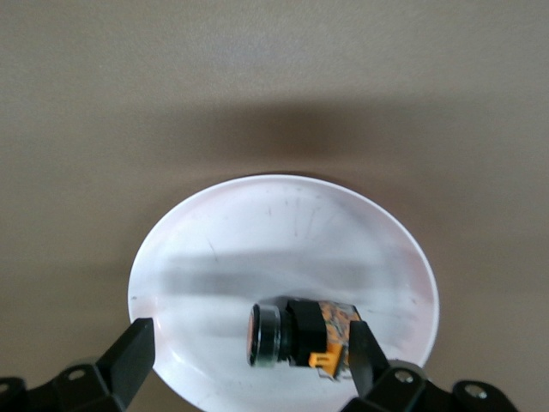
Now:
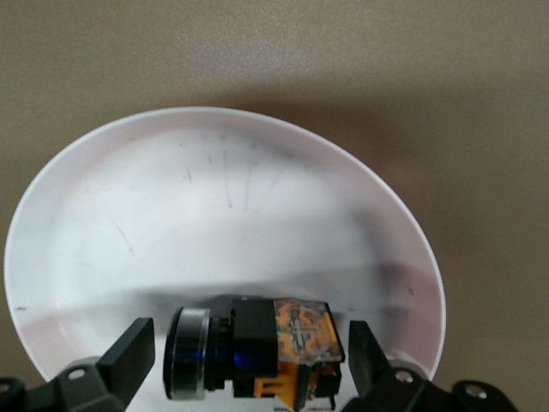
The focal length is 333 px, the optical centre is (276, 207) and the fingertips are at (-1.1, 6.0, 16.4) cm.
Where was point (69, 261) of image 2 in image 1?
[169, 265]
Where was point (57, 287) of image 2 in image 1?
[157, 283]
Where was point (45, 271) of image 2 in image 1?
[152, 272]
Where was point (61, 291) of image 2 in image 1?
[159, 286]
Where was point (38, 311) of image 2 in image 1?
[142, 300]
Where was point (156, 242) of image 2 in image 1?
[237, 255]
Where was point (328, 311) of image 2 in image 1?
[356, 311]
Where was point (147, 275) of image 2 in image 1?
[226, 278]
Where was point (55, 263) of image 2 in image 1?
[159, 267]
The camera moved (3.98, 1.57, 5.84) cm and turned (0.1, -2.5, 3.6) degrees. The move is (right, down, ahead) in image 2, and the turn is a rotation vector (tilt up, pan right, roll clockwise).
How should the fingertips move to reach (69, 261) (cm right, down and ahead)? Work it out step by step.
Match in image 1: (169, 265)
Lens distortion: small
Without the rotation = (169, 265) rotated by (-0.1, 2.5, -3.6) degrees = (189, 271)
Parallax in x = 189 - 69 = 120 px
Pixels from centre = 189 - 276 = -87 px
Depth = (focal length * move right - pixels from centre * move ahead) / parallax = (333 * 3.98 - (-87) * 5.84) / 120 = (1325.34 - (-508.08)) / 120 = 1833.42 / 120 = 15.3 cm
Right of the camera = (x - centre x) * depth / focal length = (69 - 276) * 15.3 / 333 = -9.5 cm
Down from the camera = (y - centre y) * depth / focal length = (261 - 207) * 15.3 / 333 = 2.5 cm
From the fingertips = (right, down, depth) - fingertips = (-9.5, 2.5, 15.3) - (-1.1, 6.0, 16.4) = (-8.4, -3.5, -1.1) cm
Between the fingers? no
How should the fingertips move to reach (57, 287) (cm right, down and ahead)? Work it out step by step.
Match in image 1: (157, 283)
Lens distortion: small
Without the rotation = (157, 283) rotated by (-0.1, 2.5, -3.6) degrees = (178, 289)
Parallax in x = 178 - 57 = 121 px
Pixels from centre = 178 - 276 = -98 px
Depth = (focal length * move right - pixels from centre * move ahead) / parallax = (333 * 3.98 - (-98) * 5.84) / 121 = (1325.34 - (-572.32)) / 121 = 1897.66 / 121 = 15.7 cm
Right of the camera ~ -10.5 cm
Down from the camera ~ 3.8 cm
From the fingertips = (right, down, depth) - fingertips = (-10.5, 3.8, 15.7) - (-1.1, 6.0, 16.4) = (-9.4, -2.2, -0.7) cm
Between the fingers? no
